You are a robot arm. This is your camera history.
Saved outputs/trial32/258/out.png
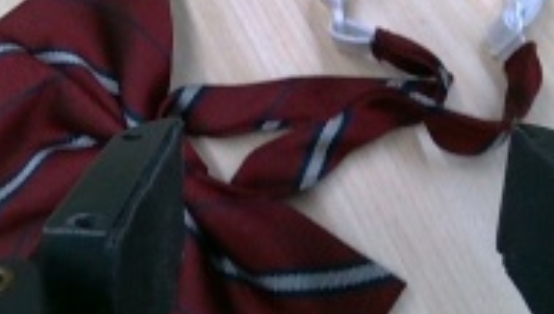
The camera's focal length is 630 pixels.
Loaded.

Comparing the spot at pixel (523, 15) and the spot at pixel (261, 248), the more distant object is the spot at pixel (523, 15).
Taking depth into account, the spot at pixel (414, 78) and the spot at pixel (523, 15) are 3.7 centimetres apart.
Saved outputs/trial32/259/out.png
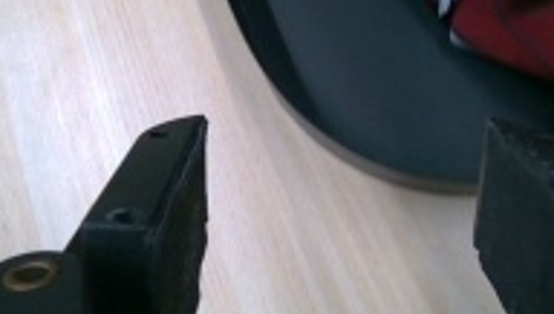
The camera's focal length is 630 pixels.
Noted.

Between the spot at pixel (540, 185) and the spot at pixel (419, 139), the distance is 12.5 centimetres.
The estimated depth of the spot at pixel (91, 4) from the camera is 23.5 centimetres.
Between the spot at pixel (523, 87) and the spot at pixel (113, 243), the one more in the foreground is the spot at pixel (113, 243).
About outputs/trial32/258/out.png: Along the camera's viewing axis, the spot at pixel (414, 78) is 17.0 centimetres out.
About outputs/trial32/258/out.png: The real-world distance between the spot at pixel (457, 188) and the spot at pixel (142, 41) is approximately 9.1 centimetres.
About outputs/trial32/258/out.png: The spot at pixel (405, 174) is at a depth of 16.8 centimetres.
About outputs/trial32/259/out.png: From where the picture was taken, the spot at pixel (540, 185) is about 8.0 centimetres away.
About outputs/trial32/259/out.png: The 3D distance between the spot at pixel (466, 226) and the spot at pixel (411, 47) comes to 6.2 centimetres.
